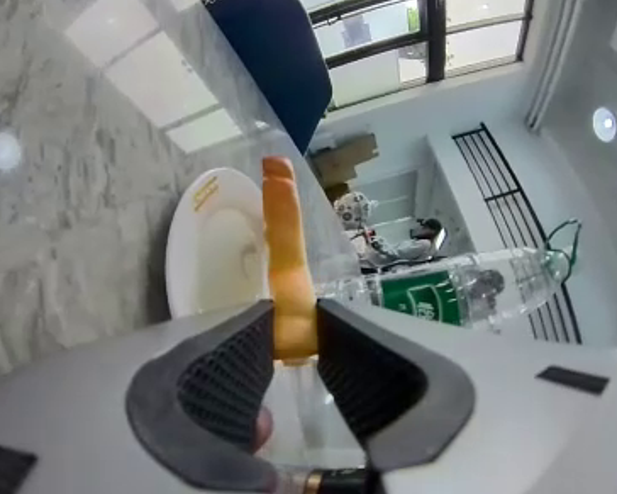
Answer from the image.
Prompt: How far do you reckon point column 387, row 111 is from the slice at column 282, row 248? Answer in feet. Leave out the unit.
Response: 13.5

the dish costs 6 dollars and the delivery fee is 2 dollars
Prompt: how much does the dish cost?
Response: 6 dollars

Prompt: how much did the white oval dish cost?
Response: i can't tell what the dish cost from a photo.

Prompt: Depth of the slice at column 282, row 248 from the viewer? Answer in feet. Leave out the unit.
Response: 0.4

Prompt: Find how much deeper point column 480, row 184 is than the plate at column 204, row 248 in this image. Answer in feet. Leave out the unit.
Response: 12.1

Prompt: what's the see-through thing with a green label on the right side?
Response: a plastic bottle

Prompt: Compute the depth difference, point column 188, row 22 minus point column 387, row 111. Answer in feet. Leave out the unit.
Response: -10.9

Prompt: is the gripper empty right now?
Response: no, it's holding something

